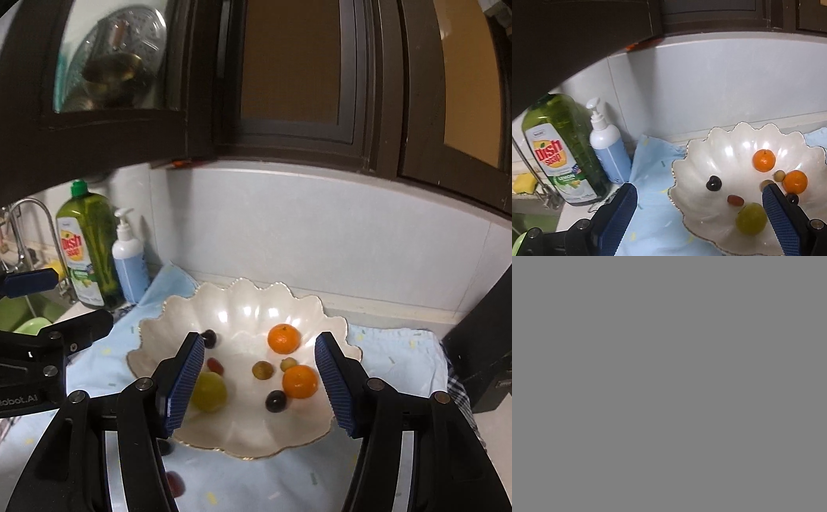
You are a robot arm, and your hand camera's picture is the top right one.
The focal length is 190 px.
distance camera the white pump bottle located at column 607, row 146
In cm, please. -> That's 32.6 cm.
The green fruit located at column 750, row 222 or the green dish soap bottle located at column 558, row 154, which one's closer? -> I'd say the green fruit.
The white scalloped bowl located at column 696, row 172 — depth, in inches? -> Around 13.5 in.
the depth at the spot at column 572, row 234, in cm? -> Estimated at 6.7 cm.
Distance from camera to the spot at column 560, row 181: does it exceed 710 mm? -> no
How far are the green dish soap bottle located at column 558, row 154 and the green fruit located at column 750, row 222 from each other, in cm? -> About 31.3 cm.
